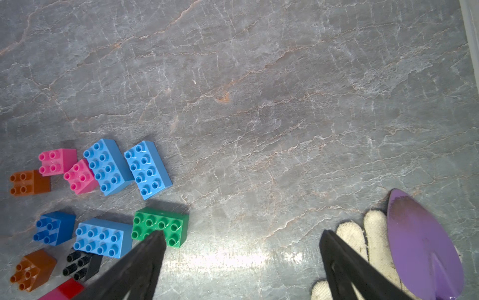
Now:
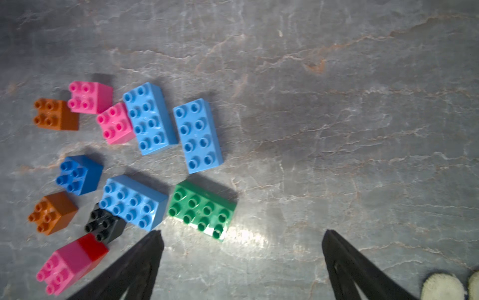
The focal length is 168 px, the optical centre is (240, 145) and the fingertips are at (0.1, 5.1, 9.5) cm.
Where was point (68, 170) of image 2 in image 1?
[43, 226]
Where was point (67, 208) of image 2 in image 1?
[46, 261]
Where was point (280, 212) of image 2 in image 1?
[223, 211]
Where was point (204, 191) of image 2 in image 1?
[160, 211]
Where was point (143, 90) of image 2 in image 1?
[98, 145]
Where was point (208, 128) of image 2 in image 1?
[152, 160]
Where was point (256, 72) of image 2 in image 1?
[183, 111]
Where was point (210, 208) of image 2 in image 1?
[164, 222]
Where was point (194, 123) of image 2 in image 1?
[140, 160]
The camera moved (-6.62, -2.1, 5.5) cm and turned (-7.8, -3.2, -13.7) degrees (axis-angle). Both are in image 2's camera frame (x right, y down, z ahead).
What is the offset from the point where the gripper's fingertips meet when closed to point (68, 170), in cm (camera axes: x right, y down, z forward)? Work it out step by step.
Same point in image 1: (43, 226)
Lens distortion: small, but non-square pixels can throw off triangulation
Estimated depth ~ 18.5 cm
Right of the camera ~ -19.1 cm
Down from the camera ~ 2.6 cm
From the fingertips = (right, down, depth) - fingertips = (-19.1, 2.6, 18.5) - (0.1, 5.1, 9.5) = (-19.2, -2.5, 9.0) cm
Between the fingers? no
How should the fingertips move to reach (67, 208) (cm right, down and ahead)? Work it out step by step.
Same point in image 1: (46, 261)
Lens distortion: small, but non-square pixels can throw off triangulation
Estimated depth ~ 20.3 cm
Right of the camera ~ -21.0 cm
Down from the camera ~ 7.1 cm
From the fingertips = (right, down, depth) - fingertips = (-21.0, 7.1, 20.3) - (0.1, 5.1, 9.5) = (-21.1, 2.0, 10.8) cm
Between the fingers? no
